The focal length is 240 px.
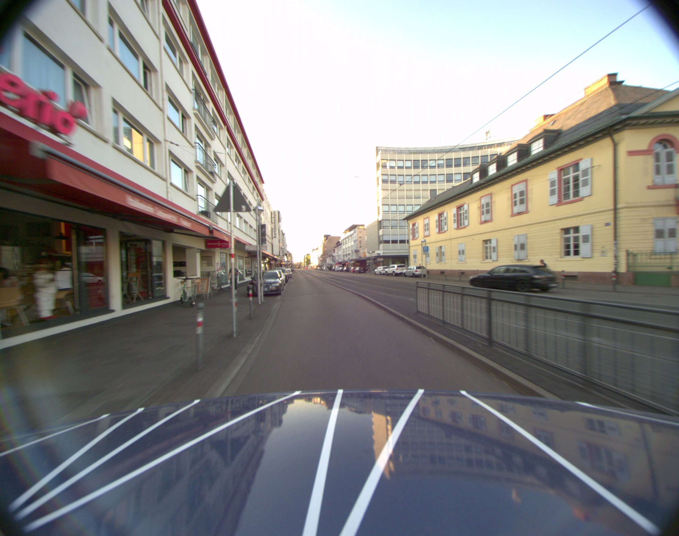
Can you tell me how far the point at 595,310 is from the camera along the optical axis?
7269 mm

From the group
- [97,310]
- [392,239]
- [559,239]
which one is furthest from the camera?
[392,239]

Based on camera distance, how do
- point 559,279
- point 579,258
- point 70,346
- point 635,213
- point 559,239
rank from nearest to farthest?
point 70,346
point 559,279
point 635,213
point 579,258
point 559,239

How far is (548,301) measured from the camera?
29.9 feet

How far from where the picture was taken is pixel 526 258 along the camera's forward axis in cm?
1875

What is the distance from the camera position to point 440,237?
98.1 ft

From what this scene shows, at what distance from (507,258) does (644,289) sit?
29.5 feet

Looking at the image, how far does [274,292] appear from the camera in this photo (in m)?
13.0

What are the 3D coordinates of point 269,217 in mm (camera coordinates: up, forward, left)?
(10910, 49012, 14621)

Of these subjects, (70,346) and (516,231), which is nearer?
(70,346)

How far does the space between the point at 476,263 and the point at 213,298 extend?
77.1 ft

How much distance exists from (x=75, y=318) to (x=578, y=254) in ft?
92.2

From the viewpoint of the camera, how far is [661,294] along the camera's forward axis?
10.4 metres

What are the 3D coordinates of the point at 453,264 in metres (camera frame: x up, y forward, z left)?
(0.72, 27.59, -13.05)

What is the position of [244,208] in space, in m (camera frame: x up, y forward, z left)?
(1.36, 5.28, 2.14)

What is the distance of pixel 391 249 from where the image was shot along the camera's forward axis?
51097mm

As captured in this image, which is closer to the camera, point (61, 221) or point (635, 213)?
point (61, 221)

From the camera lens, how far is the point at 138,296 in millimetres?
9002

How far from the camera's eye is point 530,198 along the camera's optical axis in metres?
18.3

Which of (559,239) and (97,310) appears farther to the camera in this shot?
(559,239)

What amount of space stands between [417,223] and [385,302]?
28239mm

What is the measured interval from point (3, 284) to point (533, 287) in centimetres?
1764

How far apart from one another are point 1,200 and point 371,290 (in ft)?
45.4
